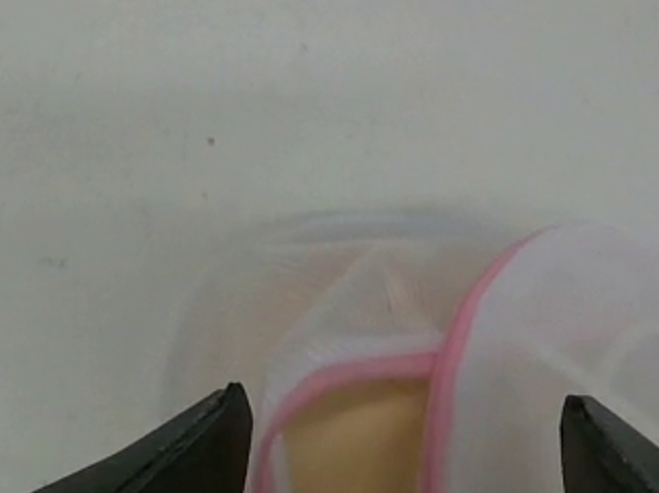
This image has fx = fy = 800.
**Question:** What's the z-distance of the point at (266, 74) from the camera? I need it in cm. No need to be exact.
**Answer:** 35 cm.

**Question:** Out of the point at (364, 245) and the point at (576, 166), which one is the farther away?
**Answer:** The point at (576, 166).

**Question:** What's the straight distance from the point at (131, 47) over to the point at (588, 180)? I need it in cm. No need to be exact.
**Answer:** 23 cm.

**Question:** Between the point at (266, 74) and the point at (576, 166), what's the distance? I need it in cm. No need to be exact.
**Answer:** 17 cm.

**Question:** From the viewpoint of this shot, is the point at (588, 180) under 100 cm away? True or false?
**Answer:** True.

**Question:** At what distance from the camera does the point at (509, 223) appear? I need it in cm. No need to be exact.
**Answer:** 38 cm.

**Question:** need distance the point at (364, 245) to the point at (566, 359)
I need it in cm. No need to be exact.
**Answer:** 17 cm.

